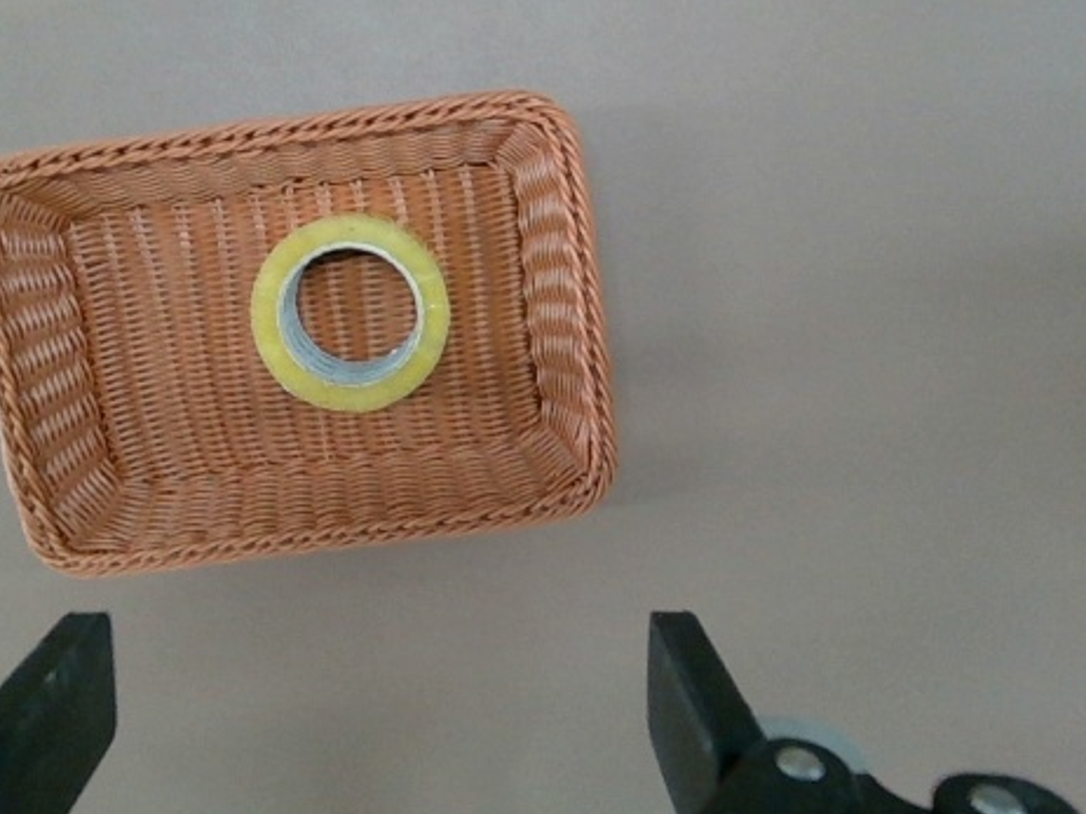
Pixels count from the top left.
Query: Which would take less wrapping paper to cover completely, the brown basket located at (155, 444) or the tape?
A: the tape B: the brown basket
Result: A: the tape
Query: Compared with the left side of the image, does the right side show more or less of the brown basket located at (155, 444)?
A: less B: more
Result: A: less
Query: With only a small cloth at hand, which would be easier to cover completely, the brown basket located at (155, 444) or the tape?
A: the tape B: the brown basket
Result: A: the tape
